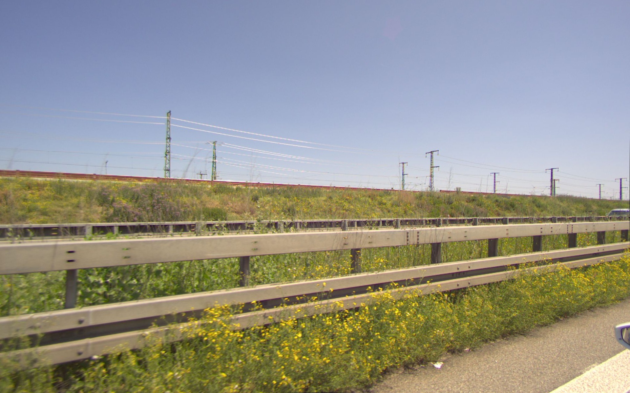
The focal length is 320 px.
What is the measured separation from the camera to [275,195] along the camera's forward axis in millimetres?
30872

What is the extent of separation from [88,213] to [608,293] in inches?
999

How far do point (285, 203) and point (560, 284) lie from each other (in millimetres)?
25586

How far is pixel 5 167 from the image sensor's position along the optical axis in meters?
25.2

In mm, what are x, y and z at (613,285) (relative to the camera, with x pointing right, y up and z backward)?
(4567, -1277, -4978)

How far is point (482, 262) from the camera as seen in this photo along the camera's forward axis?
426 centimetres

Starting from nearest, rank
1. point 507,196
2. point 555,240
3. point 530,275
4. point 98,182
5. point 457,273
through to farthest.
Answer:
point 457,273
point 530,275
point 555,240
point 98,182
point 507,196

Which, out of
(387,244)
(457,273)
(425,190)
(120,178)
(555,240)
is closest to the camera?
(387,244)

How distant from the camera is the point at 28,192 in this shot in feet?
67.2

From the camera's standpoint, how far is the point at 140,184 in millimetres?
28070

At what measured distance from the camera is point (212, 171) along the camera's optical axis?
6790cm

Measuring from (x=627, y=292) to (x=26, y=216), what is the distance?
26509 millimetres

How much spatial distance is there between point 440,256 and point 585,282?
199 centimetres

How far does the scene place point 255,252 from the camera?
2.90 m

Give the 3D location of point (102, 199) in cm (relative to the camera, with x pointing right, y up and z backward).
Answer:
(-1496, -5, -2250)

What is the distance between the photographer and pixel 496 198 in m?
47.4

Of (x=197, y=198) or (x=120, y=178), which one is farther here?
(x=120, y=178)

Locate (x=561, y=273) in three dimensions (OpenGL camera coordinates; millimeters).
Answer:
(3465, -1027, -4585)

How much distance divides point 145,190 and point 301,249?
25.2 m

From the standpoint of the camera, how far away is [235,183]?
3427cm

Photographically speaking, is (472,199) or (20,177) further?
(472,199)

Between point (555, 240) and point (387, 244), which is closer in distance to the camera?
point (387, 244)

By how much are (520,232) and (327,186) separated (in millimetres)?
32741
